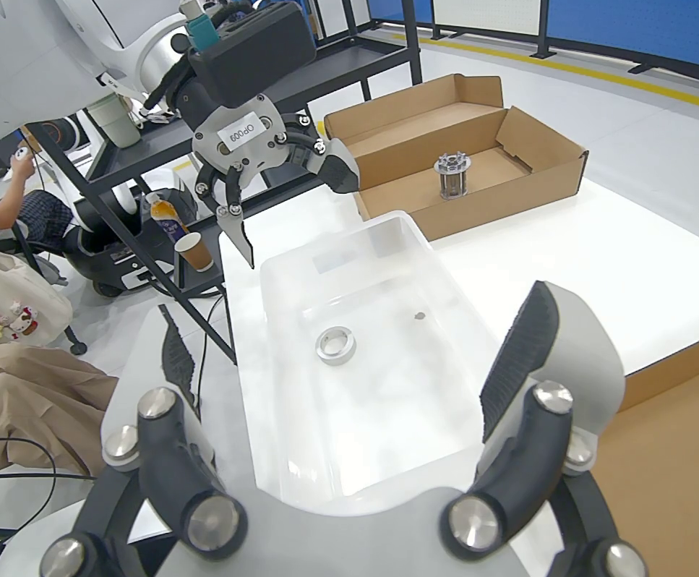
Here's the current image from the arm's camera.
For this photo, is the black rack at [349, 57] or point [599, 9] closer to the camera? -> the black rack at [349, 57]
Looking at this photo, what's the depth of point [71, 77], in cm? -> 29.7cm
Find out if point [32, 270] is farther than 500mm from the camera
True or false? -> true
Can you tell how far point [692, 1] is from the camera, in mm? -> 1337mm
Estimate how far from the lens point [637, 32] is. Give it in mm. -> 1637mm
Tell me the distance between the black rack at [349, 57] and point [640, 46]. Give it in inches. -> 75.4in
